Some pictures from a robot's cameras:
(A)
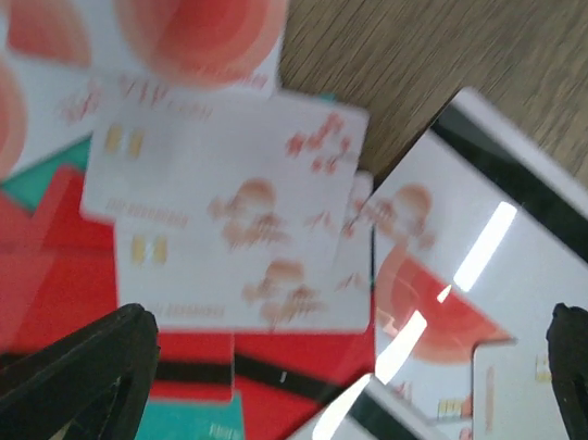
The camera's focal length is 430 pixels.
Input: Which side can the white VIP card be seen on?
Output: Left.
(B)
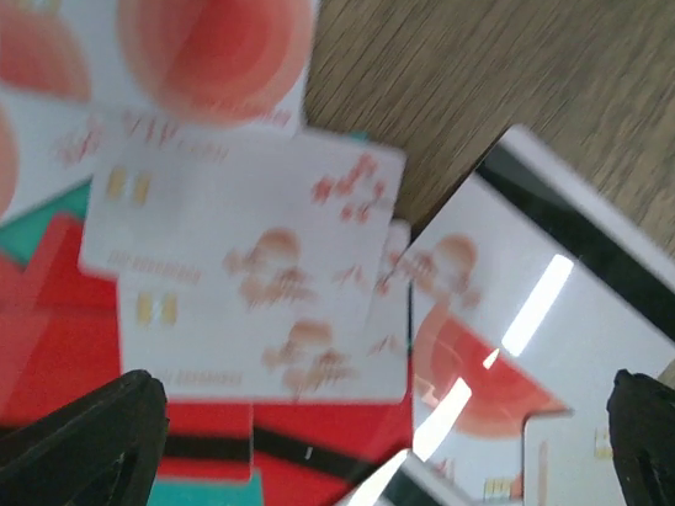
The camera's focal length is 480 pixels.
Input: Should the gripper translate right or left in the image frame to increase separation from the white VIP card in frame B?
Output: Right.
